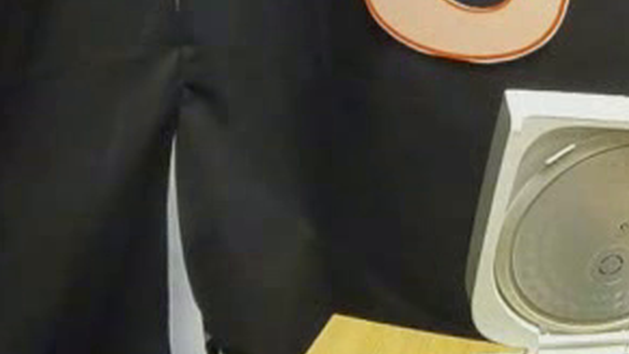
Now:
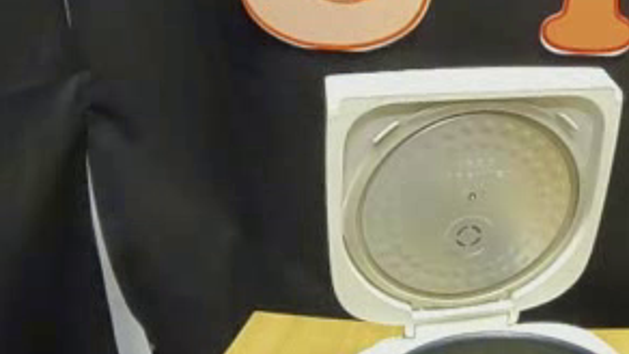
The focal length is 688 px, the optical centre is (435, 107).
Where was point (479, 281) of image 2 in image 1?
[608, 310]
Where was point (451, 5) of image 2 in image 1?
[581, 28]
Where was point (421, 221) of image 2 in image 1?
[570, 246]
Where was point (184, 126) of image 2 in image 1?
[282, 118]
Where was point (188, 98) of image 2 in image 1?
[291, 90]
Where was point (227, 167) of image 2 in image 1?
[319, 165]
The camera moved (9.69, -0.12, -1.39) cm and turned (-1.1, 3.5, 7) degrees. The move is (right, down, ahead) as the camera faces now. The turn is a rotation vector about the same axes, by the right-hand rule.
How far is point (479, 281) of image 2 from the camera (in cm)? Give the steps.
Same point in image 1: (608, 310)
Lens distortion: too large to triangulate
Depth ~ 57.0 cm
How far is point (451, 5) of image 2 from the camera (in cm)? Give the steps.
Same point in image 1: (581, 28)
Lens distortion: too large to triangulate
Depth ~ 85.7 cm
